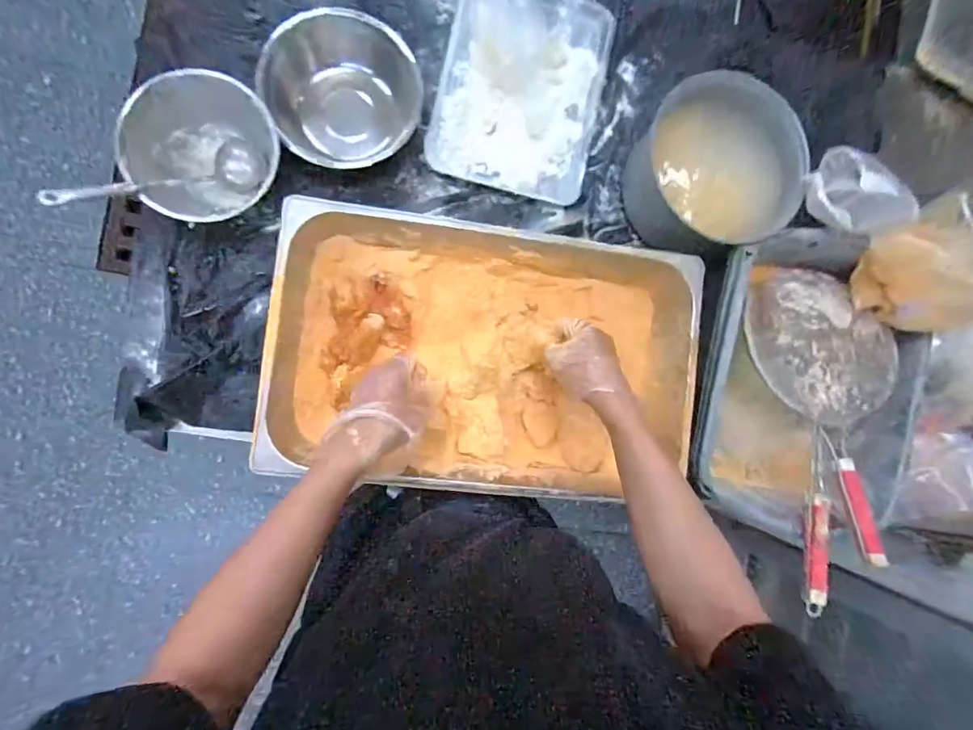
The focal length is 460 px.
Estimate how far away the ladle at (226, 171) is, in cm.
60.0
